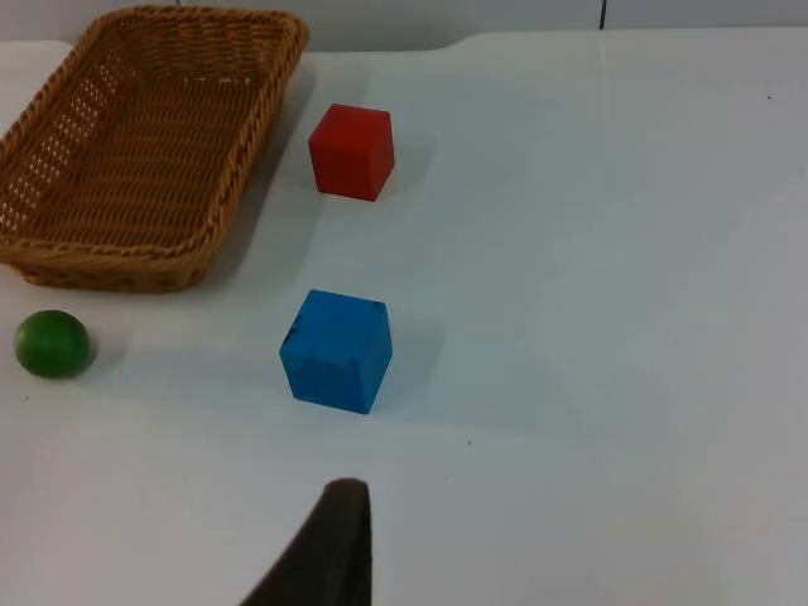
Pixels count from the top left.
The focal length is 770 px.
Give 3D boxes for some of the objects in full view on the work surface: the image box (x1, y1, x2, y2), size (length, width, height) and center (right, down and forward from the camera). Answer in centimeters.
blue cube: [280, 290, 393, 414], [5.1, 5.0, 5.1], [-3.7, 3.2, 45.6] cm
green ball: [15, 311, 92, 379], [3.9, 3.0, 4.0], [-21.5, 3.1, 48.3] cm

